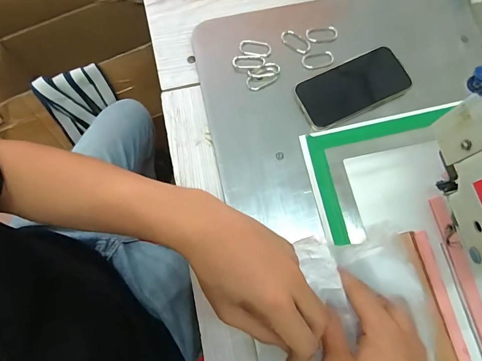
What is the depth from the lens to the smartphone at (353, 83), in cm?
45.4
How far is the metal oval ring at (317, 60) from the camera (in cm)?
47.2
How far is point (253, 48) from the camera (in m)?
0.474
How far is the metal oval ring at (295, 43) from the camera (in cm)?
48.0
